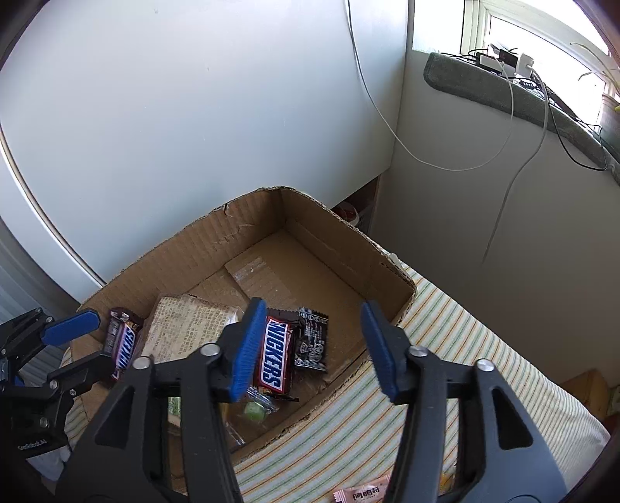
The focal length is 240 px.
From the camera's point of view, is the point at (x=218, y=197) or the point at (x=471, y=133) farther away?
Looks like the point at (x=471, y=133).
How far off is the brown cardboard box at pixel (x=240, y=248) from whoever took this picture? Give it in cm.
Depth: 23.6 cm.
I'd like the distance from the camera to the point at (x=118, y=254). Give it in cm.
Roughly 19.8 cm from the viewpoint.
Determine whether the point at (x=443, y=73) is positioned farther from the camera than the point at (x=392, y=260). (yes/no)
Yes
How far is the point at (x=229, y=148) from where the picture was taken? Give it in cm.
That's 24.3 cm.
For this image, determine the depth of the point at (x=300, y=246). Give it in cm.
It's 24.5 cm away.
